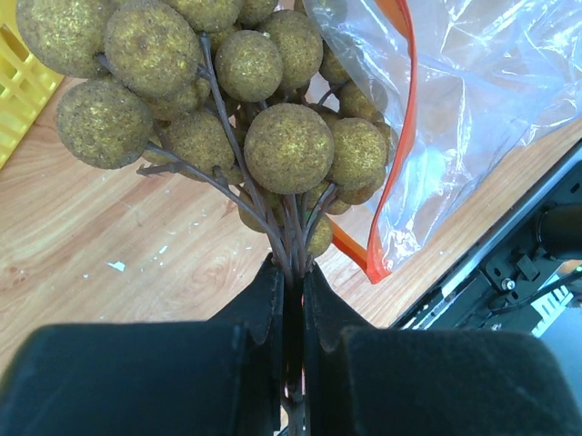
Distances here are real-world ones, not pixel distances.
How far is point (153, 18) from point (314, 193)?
0.227 feet

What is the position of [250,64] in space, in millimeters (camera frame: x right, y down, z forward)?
(-13, -46, 103)

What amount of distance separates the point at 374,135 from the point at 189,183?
0.827ft

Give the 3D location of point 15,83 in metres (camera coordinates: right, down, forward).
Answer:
(-0.198, -0.097, 0.247)

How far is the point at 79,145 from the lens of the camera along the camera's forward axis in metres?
0.086

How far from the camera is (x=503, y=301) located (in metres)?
0.391

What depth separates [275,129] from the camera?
0.095m

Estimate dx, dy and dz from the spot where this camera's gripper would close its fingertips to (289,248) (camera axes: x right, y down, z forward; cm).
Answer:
(-0.2, -0.9, -2.9)

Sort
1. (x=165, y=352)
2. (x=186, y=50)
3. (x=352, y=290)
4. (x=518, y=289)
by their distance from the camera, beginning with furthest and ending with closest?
(x=518, y=289) > (x=352, y=290) > (x=186, y=50) > (x=165, y=352)

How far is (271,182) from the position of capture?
101mm

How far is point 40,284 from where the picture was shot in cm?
30.7

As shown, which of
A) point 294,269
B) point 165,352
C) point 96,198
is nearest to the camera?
point 165,352

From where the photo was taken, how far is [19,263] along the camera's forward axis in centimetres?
30.4

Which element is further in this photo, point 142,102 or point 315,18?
point 315,18

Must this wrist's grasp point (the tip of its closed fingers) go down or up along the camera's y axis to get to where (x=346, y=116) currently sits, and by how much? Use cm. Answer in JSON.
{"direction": "up", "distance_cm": 5.8}

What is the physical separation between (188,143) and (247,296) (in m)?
0.048

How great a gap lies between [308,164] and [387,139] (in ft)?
0.136

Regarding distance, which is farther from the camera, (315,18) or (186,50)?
(315,18)

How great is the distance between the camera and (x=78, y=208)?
0.314 meters

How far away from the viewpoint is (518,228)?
40.1 cm

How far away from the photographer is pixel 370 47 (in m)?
0.122

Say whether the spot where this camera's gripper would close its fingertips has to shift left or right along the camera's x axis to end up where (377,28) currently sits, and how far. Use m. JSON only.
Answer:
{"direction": "right", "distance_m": 0.028}

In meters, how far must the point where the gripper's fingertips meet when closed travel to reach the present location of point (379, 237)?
0.041

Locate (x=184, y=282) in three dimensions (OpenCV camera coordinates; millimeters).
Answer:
(-105, 58, 332)

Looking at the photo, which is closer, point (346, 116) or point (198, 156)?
point (198, 156)

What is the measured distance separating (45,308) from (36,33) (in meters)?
0.294
